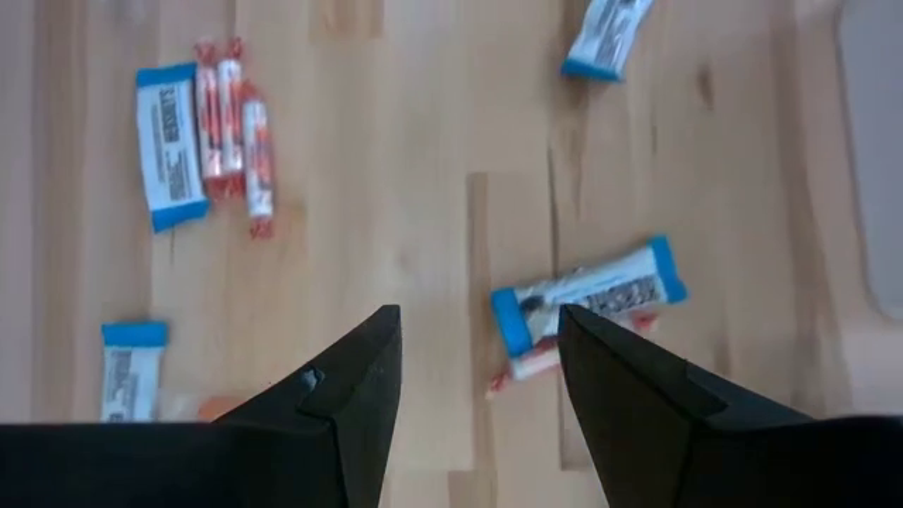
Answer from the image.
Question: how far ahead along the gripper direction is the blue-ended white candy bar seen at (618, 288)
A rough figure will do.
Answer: 0.11 m

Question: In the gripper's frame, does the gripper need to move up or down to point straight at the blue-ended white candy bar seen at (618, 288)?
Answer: down

